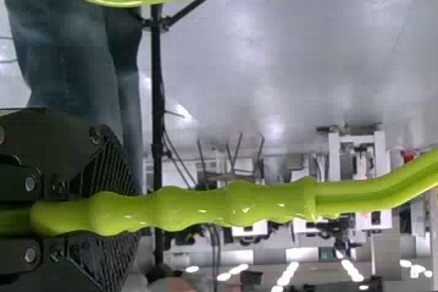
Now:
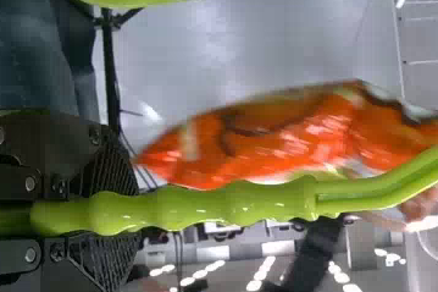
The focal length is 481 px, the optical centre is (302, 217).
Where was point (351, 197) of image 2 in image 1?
moved
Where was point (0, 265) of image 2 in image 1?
on the gripper
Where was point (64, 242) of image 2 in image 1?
on the gripper
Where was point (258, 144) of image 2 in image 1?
moved
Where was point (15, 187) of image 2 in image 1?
on the gripper
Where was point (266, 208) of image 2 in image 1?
moved
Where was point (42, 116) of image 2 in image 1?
on the gripper
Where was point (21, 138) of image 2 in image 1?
on the gripper
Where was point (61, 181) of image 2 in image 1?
on the gripper
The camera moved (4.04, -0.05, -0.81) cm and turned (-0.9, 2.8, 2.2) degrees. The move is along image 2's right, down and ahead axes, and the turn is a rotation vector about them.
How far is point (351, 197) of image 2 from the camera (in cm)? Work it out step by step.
Same point in image 1: it moved, so can't triangulate
Depth by eye: about 16.8 cm
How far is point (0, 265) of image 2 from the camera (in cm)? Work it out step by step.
Same point in image 1: it moves with the camera, so can't triangulate
Depth by eye: about 13.0 cm
